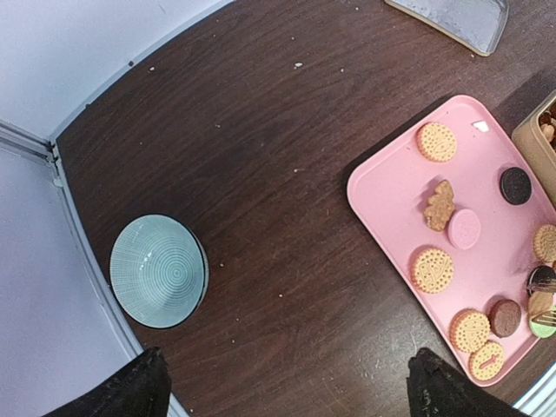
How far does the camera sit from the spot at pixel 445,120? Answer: approximately 30.2 cm
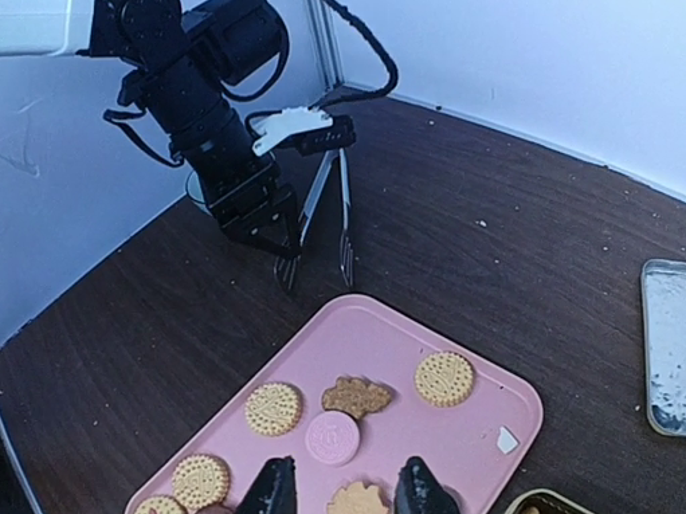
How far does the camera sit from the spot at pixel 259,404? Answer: approximately 36.6 cm
